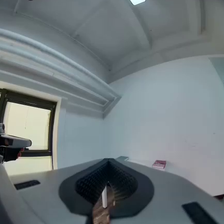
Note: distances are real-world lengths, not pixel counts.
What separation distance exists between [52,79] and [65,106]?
1.651 ft

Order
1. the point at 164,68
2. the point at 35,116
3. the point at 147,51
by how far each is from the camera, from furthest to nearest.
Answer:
the point at 147,51 > the point at 164,68 > the point at 35,116

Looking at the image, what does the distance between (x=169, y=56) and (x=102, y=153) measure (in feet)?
8.891

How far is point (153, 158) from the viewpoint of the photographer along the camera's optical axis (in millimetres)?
1080

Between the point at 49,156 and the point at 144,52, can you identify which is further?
the point at 144,52

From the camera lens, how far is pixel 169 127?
1.064 m

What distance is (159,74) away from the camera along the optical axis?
4.345ft

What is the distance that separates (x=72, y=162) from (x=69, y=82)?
4.466 feet

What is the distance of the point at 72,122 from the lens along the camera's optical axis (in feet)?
4.087

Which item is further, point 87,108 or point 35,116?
point 87,108

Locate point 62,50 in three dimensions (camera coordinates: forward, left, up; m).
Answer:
(1.206, 0.976, 1.268)

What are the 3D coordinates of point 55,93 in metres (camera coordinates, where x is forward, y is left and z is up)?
(1.088, 0.903, 0.321)

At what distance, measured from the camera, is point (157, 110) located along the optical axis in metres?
1.232

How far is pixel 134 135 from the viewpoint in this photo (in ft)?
4.496

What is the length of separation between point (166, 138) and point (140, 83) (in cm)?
114.3

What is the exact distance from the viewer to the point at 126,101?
1.629m

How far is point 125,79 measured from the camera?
1783 mm

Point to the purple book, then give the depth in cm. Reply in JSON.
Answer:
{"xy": [159, 165], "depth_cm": 84.2}
